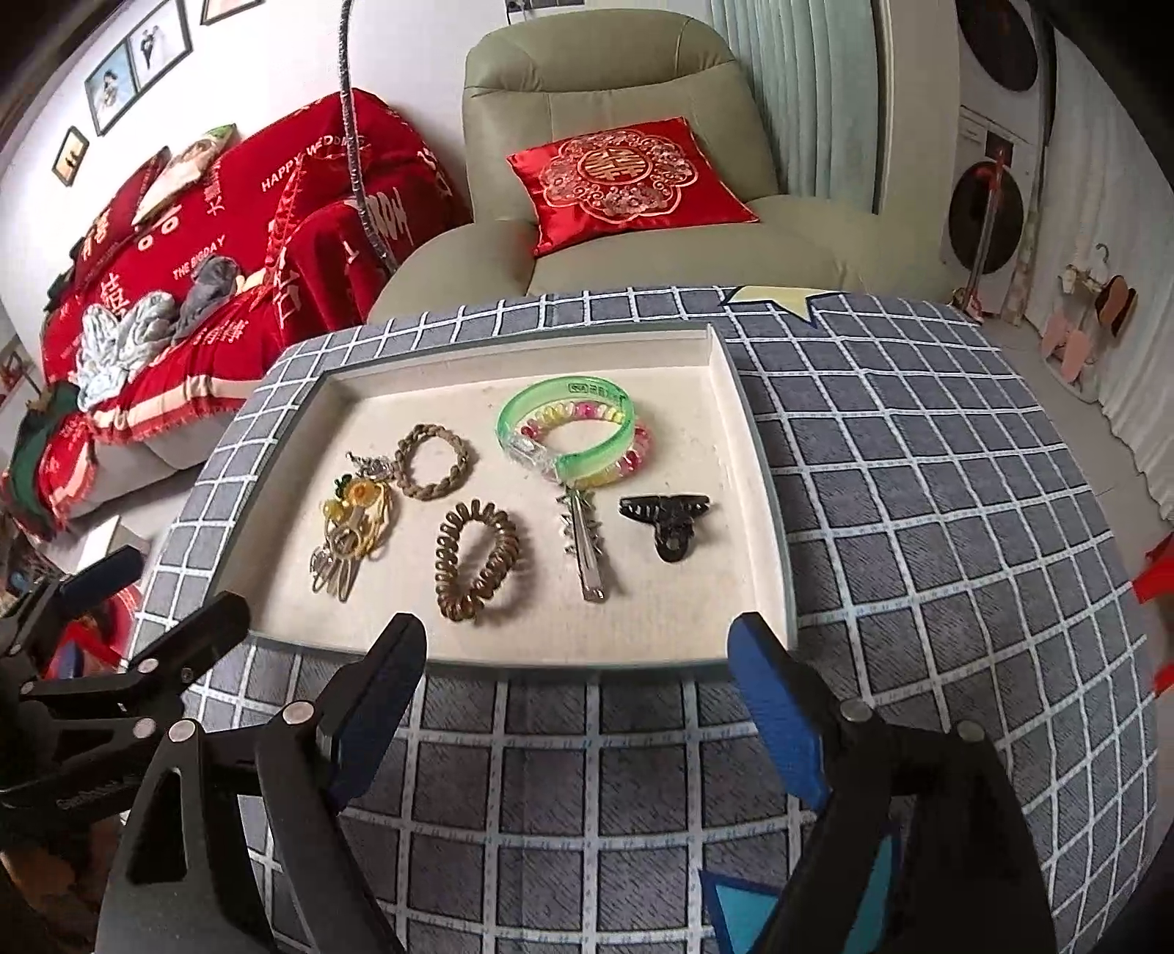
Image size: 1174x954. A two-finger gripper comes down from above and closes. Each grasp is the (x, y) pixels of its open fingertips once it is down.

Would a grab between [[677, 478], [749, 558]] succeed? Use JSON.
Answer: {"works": false, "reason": "blocked"}

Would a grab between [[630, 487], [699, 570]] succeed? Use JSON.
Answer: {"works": true}

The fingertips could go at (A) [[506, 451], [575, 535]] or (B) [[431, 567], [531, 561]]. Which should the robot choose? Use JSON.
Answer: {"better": "B", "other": "misses"}

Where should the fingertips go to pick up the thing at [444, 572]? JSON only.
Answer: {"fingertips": [[424, 567], [540, 566]]}

